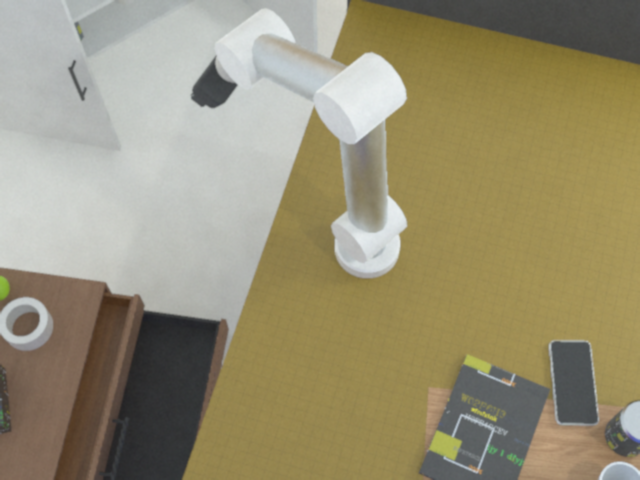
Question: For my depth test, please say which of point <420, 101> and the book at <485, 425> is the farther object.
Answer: point <420, 101>

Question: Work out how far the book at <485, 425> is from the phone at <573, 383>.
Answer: 18cm

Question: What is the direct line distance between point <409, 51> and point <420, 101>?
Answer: 13cm

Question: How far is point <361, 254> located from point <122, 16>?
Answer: 169cm

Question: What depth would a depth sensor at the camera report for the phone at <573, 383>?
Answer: 171cm

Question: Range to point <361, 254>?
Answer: 171cm

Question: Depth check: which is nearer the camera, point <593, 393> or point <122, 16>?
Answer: point <593, 393>

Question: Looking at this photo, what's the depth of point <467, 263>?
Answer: 182cm

